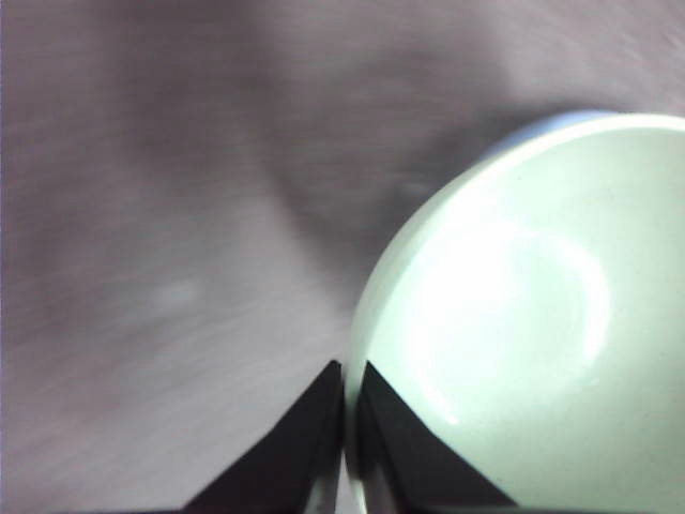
Input: i need the depth for the point at [216, 302]
Output: The camera is 229mm from the point at [216, 302].
Input: How far apart, point to point, are the point at [117, 434] and the point at [49, 312]?
Output: It's about 62mm.
Input: What's the depth of the point at [334, 468] in this frame?
Output: 102mm or so.
